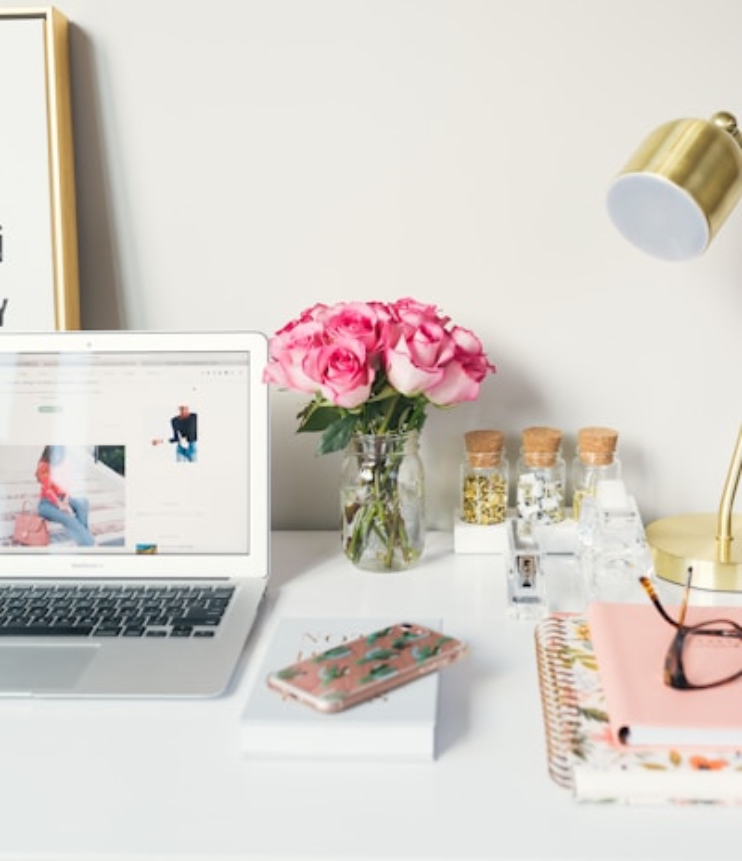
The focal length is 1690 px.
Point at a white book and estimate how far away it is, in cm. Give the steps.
Position in the image: (344, 728)
Endpoints: (251, 689), (434, 722)
Size in pixels = sqrt((434 - 251)^2 + (722 - 689)^2) = 186 px
Real size: about 12.4 cm
Depth = focal length * real size / size in pixels = 1690 * 12.4 / 186 = 112.7 cm
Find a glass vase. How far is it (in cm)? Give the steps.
Position in the image: (383, 501)
Endpoints: (383, 435), (383, 570)
Size in pixels = 570 - 435 = 135 px
Real size: about 11.4 cm
Depth = focal length * real size / size in pixels = 1690 * 11.4 / 135 = 142.7 cm
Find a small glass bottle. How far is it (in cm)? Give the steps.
Position in the image: (540, 477)
Endpoints: (529, 533), (542, 427)
Size in pixels = sqrt((542 - 529)^2 + (533 - 427)^2) = 107 px
Real size: about 9.3 cm
Depth = focal length * real size / size in pixels = 1690 * 9.3 / 107 = 146.9 cm
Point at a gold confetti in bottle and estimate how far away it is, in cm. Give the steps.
Position in the image: (485, 479)
Endpoints: (483, 524), (485, 431)
Size in pixels = sqrt((485 - 483)^2 + (524 - 431)^2) = 93 px
Real size: about 8.1 cm
Depth = focal length * real size / size in pixels = 1690 * 8.1 / 93 = 147.2 cm
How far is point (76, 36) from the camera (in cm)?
149.0
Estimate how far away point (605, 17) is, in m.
1.448
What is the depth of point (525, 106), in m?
1.468
